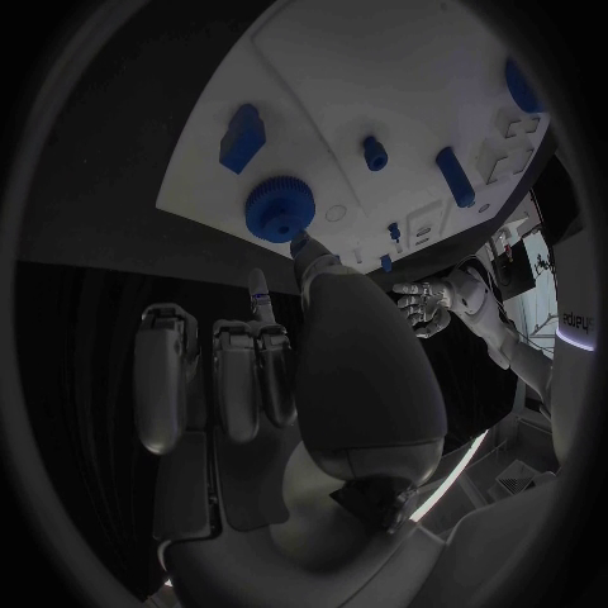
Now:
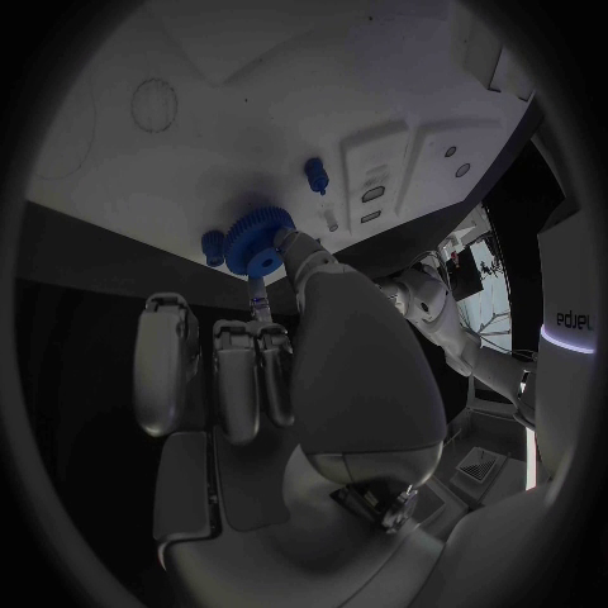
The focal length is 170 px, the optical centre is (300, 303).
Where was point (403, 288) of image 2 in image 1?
[449, 286]
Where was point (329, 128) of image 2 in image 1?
[401, 212]
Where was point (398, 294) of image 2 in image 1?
[444, 290]
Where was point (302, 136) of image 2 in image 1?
[389, 216]
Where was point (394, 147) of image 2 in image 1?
[434, 213]
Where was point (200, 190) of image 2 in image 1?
[337, 239]
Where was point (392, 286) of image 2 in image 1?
[439, 285]
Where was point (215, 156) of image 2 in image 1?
[350, 227]
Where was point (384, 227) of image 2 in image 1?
[432, 243]
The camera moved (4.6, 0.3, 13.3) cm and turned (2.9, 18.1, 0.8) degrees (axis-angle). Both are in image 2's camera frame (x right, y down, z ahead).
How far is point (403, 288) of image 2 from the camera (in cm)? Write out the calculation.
In image 1: (449, 286)
Lens distortion: too large to triangulate
Estimated depth ≈ 30.4 cm
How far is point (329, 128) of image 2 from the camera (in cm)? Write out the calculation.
In image 1: (401, 212)
Lens distortion: too large to triangulate
Estimated depth ≈ 8.3 cm
